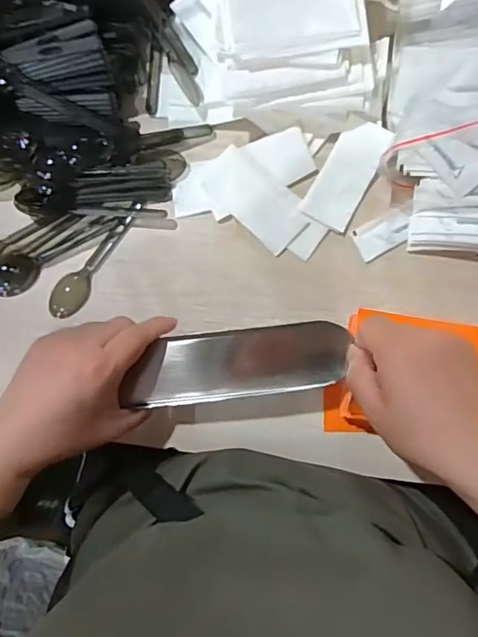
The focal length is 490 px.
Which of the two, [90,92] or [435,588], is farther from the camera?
[90,92]

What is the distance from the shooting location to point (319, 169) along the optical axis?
435mm

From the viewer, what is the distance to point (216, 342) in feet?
1.381

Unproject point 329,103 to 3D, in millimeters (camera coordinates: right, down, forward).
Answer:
(73, -175, 401)

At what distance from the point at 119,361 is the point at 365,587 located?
209 mm

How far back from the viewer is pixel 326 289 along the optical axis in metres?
0.430

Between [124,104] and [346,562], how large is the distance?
1.319 ft

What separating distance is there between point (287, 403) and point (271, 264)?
12.5cm

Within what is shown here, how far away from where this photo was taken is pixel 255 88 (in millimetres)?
389

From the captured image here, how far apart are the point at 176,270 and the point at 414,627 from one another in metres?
0.307

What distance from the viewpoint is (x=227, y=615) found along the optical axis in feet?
0.794

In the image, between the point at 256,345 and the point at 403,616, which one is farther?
the point at 256,345

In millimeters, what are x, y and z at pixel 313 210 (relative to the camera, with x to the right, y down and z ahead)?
(65, -95, 431)

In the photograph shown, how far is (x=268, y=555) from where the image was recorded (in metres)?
0.283

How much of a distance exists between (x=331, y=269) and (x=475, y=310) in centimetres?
13.0

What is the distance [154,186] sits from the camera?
435 mm

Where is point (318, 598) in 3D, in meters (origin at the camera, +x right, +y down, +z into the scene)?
(0.041, 0.144, 0.254)

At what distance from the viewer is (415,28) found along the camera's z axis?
372 millimetres

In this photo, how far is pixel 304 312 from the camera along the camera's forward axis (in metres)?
0.427

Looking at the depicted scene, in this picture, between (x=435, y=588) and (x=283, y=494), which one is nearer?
(x=435, y=588)

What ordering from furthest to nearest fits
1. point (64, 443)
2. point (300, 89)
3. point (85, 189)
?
point (85, 189) > point (300, 89) > point (64, 443)

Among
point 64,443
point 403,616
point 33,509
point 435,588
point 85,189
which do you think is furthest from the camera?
point 33,509

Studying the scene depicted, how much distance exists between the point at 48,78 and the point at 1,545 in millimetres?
763
